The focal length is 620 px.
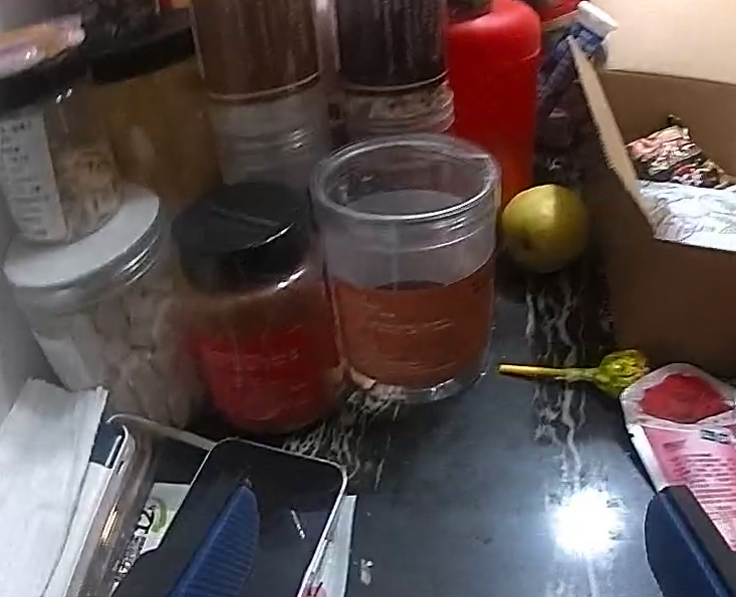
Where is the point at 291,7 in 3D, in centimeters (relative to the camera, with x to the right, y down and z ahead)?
(-3.6, -12.6, 24.6)

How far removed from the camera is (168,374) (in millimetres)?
291

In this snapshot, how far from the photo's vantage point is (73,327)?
25.2 centimetres

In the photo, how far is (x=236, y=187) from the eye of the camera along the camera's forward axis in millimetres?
279

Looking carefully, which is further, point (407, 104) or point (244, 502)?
point (407, 104)

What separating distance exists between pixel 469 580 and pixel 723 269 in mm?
181

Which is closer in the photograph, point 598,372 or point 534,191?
point 598,372

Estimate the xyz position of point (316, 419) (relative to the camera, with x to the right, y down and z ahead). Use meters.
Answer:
(-0.026, 0.060, 0.301)

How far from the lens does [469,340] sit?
295 millimetres

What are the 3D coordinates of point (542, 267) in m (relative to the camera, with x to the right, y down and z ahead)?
(0.106, -0.020, 0.367)

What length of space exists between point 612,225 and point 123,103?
0.27 m

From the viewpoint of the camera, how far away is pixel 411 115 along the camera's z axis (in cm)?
30.0

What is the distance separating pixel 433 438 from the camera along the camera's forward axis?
0.29 m

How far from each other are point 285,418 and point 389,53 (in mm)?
180

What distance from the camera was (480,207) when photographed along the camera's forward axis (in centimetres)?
25.1

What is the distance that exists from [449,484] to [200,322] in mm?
133

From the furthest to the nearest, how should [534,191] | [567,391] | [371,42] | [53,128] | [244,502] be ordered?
[534,191] → [567,391] → [371,42] → [53,128] → [244,502]

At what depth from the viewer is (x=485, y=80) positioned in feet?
1.10

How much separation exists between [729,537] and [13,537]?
0.31 m

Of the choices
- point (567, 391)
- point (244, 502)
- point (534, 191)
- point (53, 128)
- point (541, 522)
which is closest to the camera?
point (244, 502)

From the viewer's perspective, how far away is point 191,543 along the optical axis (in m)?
0.09

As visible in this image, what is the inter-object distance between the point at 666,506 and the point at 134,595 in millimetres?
92

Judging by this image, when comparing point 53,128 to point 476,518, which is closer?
point 53,128
